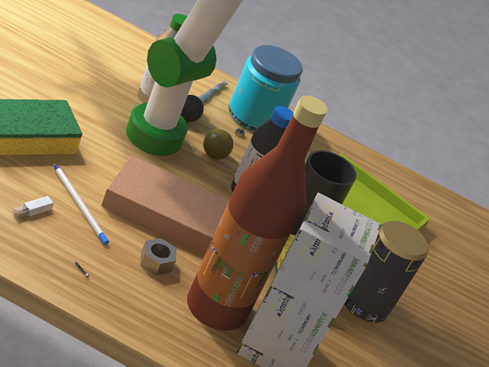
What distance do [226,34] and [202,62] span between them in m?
2.358

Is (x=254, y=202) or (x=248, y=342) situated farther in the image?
(x=248, y=342)

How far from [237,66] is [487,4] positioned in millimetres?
1849

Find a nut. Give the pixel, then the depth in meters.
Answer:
(160, 251), 1.135 meters

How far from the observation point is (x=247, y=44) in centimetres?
354.6

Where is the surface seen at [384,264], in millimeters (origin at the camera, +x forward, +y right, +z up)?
(1120, 167, -97)

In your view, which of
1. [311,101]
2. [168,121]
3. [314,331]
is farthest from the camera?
[168,121]

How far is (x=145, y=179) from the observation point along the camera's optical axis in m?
1.195

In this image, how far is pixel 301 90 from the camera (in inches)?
134.75

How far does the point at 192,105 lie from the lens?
1350mm

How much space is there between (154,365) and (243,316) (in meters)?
0.124

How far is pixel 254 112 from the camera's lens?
4.561ft

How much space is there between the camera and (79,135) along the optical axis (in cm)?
121.0

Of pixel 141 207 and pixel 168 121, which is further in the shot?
pixel 168 121

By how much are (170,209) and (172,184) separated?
0.050 meters

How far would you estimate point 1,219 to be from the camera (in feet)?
3.597

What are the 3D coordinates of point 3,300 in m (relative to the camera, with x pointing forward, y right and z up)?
(2.210, -0.567, -0.274)

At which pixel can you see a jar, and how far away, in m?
(264, 86), 1.362 m

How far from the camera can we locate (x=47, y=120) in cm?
120.9
